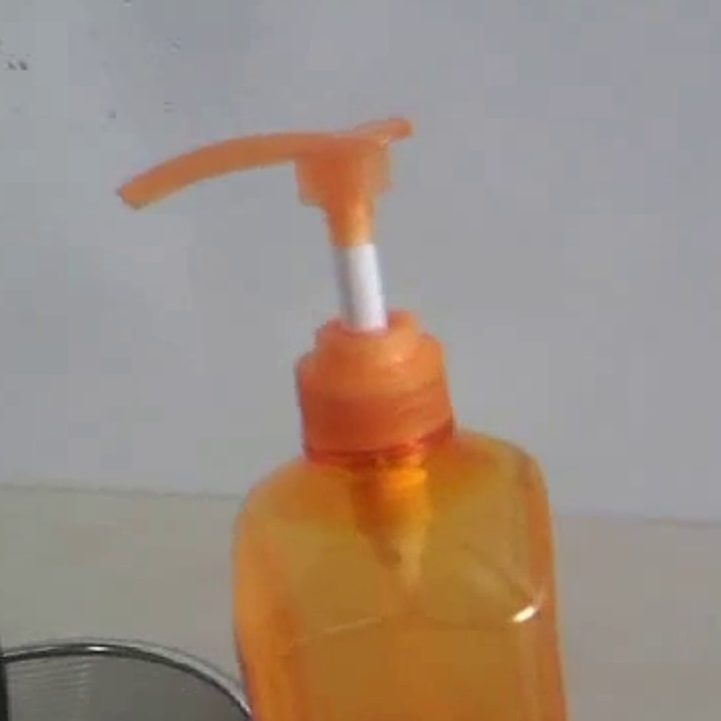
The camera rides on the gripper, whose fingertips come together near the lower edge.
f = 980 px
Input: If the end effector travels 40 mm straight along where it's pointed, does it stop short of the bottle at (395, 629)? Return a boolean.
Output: true
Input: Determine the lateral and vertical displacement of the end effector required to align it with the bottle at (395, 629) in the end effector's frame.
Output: left 3 mm and down 40 mm
